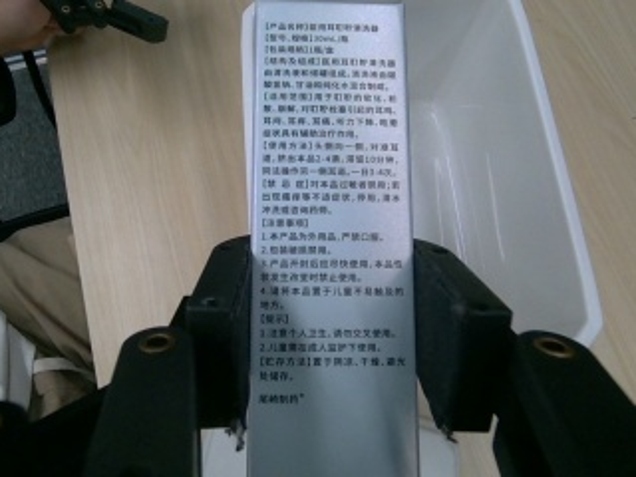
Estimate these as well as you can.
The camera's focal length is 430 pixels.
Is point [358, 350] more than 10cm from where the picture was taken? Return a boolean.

false

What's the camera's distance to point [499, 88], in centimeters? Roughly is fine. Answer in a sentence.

Measured from the camera, point [499, 88] is 31cm away.

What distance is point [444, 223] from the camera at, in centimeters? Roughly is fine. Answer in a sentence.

From the viewpoint of this photo, point [444, 223] is 38cm away.

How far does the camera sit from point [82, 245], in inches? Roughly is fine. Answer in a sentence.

Relative to the camera, point [82, 245] sits at a depth of 14in.

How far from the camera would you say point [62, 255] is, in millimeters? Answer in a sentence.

Relative to the camera, point [62, 255] sits at a depth of 434mm.

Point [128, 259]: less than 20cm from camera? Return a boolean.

false

